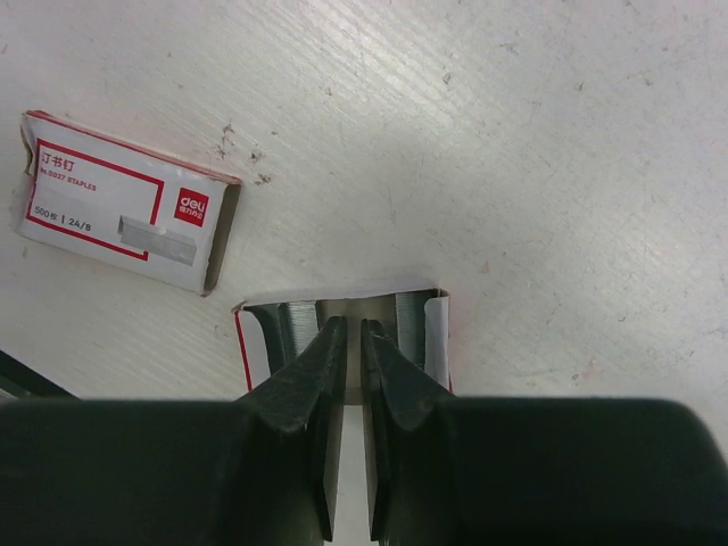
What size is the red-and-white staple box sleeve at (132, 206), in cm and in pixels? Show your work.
Actual span ~ 6.5 cm
Opposite edges: (24, 171), (227, 237)
Apparent span = sqrt((227 - 24)**2 + (237 - 171)**2) = 213 px
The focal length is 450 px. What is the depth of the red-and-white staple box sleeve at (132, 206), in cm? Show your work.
Distance from the camera = focal length * actual span / apparent span = 450 * 6.5 / 213 = 13.7 cm
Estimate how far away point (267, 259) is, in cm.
15.3
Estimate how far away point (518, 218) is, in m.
0.145
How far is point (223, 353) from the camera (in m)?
0.163
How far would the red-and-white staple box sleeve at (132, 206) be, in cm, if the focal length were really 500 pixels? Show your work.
Distance from the camera = focal length * actual span / apparent span = 500 * 6.5 / 213 = 15.3 cm
